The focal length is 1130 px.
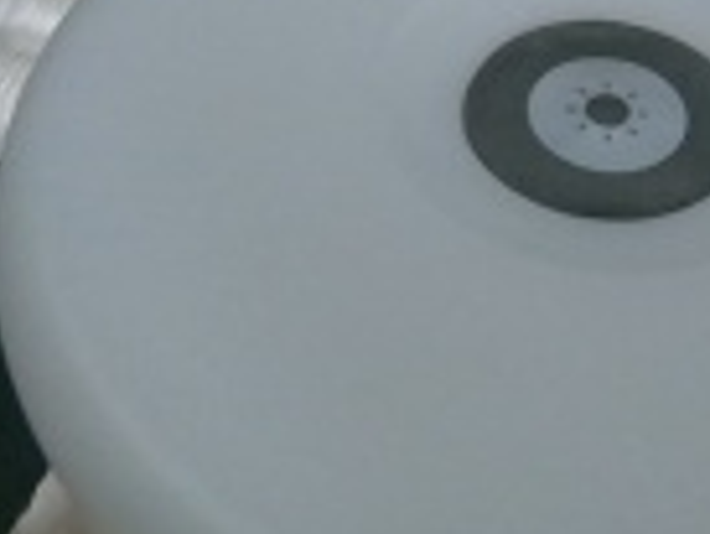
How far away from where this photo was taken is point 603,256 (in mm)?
65

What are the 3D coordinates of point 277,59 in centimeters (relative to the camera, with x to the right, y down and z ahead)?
(-0.4, -1.2, 6.7)

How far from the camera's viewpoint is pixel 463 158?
0.228 feet

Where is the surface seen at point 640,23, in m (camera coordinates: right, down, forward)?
(0.020, -0.017, 0.076)

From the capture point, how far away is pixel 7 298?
0.196 feet

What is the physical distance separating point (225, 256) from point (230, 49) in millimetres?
15

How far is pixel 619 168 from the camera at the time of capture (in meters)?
0.068

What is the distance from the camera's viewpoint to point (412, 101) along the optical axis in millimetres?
71

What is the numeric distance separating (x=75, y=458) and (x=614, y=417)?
26 millimetres

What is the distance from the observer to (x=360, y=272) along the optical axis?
0.206 ft

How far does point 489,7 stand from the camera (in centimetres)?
7.6

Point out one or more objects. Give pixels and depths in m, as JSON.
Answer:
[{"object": "white cylinder", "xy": [614, 365], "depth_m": 0.060}]

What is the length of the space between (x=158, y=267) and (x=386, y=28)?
2.5cm

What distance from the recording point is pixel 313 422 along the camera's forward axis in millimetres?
58
